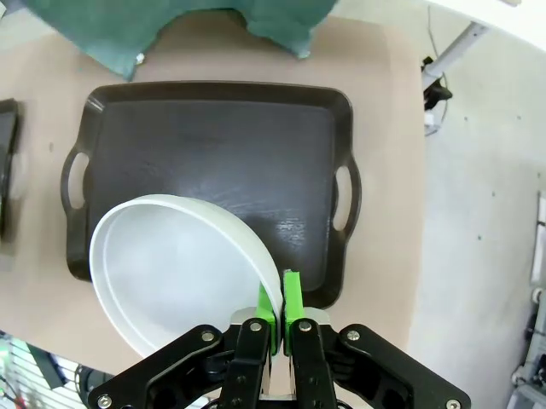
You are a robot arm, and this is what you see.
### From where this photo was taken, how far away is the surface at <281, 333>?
roughly 123 mm

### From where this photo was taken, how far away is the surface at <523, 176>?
roughly 1319 mm

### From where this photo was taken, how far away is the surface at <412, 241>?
roughly 405 mm

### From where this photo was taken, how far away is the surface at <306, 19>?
roughly 345 mm

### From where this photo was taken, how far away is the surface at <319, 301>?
roughly 381 mm

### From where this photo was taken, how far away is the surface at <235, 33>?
roughly 418 mm

